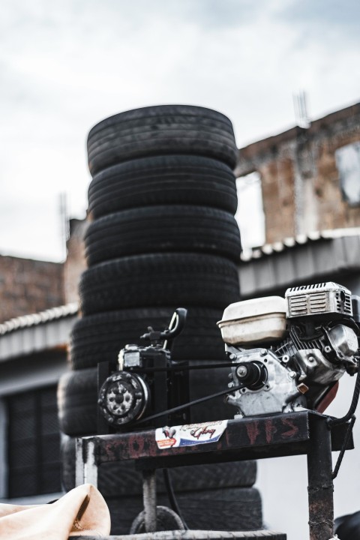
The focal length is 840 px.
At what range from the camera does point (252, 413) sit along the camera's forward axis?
3.54 metres

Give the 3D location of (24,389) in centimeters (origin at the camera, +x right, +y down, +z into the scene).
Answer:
(-193, 148, 1048)

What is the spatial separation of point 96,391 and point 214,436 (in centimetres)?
153

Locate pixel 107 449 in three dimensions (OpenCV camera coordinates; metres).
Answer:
(-0.32, 0.78, 3.68)

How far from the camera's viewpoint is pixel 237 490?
15.6 ft

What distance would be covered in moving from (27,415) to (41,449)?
18.2 inches

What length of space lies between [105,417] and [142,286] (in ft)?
3.85

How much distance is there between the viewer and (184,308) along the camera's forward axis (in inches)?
171

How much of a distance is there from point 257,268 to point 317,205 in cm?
951

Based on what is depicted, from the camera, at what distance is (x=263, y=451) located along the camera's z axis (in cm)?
360

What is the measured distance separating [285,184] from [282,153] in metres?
0.66

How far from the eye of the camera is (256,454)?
371 cm

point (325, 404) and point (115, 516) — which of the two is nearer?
point (325, 404)

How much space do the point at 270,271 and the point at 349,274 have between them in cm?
73

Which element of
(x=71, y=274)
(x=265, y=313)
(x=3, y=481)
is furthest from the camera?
(x=71, y=274)

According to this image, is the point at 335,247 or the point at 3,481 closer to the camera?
the point at 335,247

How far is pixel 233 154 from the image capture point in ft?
17.4

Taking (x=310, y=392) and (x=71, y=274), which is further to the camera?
(x=71, y=274)

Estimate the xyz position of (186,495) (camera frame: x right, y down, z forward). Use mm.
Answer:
(35, 1236, 4633)

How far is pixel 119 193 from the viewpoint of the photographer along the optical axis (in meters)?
5.00

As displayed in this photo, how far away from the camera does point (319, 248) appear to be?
22.5ft

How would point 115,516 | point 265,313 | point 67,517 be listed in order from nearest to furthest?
point 67,517 → point 265,313 → point 115,516

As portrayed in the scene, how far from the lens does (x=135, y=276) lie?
482 centimetres
